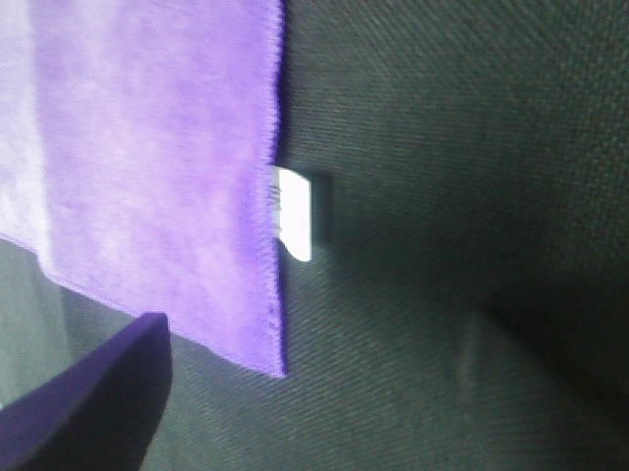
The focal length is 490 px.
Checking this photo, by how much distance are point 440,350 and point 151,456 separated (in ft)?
0.597

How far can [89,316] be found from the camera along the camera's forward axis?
24.4 centimetres

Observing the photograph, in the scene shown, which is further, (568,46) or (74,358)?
(74,358)

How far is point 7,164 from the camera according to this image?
0.848 ft

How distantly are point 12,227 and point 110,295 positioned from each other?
3.76 inches

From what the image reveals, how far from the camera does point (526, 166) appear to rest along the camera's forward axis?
101mm

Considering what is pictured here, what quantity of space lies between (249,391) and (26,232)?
168 mm

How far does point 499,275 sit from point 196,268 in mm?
110

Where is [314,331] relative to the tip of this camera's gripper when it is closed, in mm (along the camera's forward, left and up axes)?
(30, 0, -3)

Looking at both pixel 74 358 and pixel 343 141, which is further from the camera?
pixel 74 358

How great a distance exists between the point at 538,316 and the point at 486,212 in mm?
25

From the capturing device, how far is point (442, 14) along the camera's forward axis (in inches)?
4.08

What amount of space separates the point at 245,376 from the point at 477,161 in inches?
4.57

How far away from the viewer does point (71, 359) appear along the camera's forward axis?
272 mm

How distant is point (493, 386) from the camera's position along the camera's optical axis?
4.08 inches

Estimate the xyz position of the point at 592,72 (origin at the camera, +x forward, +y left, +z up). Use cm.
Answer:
(9.0, -5.0, 2.7)

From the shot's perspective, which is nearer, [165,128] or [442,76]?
[442,76]

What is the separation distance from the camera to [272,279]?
15.6cm

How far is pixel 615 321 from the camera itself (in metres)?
0.098

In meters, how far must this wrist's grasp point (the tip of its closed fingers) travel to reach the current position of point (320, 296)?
0.026

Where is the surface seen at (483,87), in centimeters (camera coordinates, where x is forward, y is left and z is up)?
(10.2, -3.5, 2.7)

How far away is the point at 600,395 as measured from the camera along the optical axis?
0.078 metres

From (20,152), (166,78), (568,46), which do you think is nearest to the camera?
(568,46)

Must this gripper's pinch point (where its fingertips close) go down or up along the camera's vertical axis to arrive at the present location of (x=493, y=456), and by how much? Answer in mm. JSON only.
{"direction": "down", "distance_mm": 20}

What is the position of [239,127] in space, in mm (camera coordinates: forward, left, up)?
(148, 23, 28)

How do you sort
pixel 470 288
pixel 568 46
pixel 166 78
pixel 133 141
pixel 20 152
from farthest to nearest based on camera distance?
pixel 20 152 > pixel 133 141 > pixel 166 78 > pixel 470 288 > pixel 568 46

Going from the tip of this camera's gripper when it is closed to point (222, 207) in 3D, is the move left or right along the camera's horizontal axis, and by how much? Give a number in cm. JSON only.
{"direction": "left", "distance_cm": 3.1}
